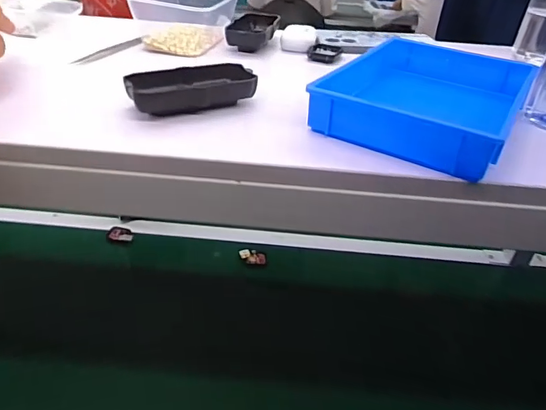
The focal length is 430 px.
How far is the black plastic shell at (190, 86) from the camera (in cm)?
38.6
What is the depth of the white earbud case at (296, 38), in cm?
55.2
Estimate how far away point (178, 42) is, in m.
0.547
